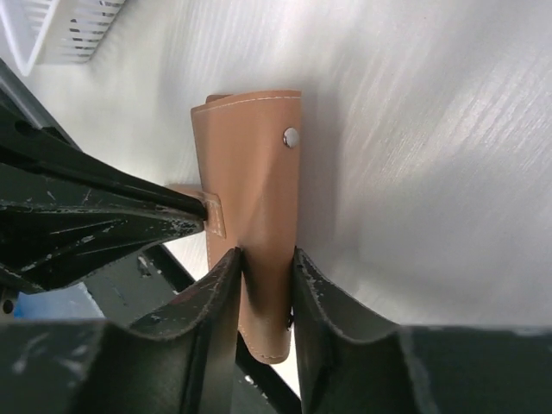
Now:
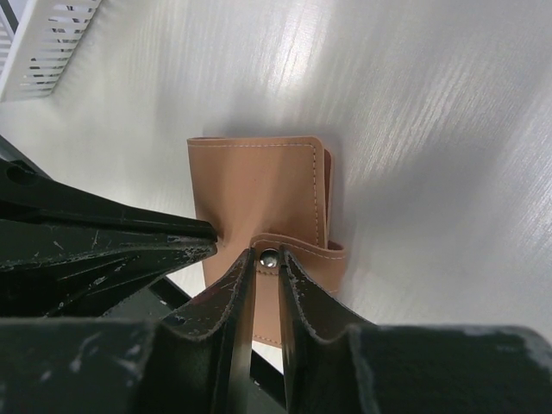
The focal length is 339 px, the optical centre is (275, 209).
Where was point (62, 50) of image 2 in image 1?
[104, 14]
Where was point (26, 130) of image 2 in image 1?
[61, 96]
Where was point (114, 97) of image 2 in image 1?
[150, 69]
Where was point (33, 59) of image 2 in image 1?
[73, 21]
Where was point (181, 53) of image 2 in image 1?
[226, 25]
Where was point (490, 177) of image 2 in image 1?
out of view
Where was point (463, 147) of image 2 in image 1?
out of view
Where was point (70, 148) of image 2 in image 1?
[101, 119]
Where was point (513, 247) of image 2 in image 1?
out of view
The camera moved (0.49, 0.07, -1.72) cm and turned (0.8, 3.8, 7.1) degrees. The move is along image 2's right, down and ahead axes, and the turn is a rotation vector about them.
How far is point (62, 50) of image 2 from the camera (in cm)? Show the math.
Same point in image 1: (104, 14)
Lens distortion: small
With the camera's turn undone = (104, 14) rotated by (-0.8, -3.8, -7.1) degrees = (53, 37)
Disparity in y = 37 - 50 = -13 px
Pixels from centre = 37 - 209 = -172 px
Depth = (focal length · move down - pixels from centre · move ahead) / disparity = (339 · 0.07 - (-172) · (-1.72)) / (-13) = (23.73 - 295.84) / (-13) = -272.11 / (-13) = 20.9 cm
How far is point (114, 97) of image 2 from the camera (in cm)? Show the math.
Same point in image 1: (150, 69)
Lens distortion: small
With the camera's turn undone = (150, 69) rotated by (-0.8, -3.8, -7.1) degrees = (108, 89)
Disparity in y = 89 - 97 = -8 px, too small to triangulate
Depth by eye ≈ 21.9 cm
